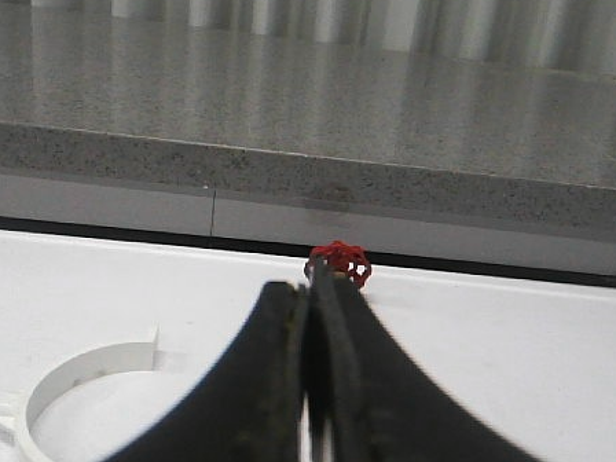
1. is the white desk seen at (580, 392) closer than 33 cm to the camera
Nope
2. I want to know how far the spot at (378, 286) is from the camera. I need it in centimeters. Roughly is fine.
Approximately 57 cm
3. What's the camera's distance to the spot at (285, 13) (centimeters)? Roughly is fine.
Approximately 102 cm
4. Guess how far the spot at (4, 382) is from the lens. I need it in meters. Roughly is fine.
Approximately 0.41 m
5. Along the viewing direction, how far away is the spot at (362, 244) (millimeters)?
Approximately 608 mm
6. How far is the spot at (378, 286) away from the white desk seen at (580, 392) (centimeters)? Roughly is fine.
Approximately 17 cm
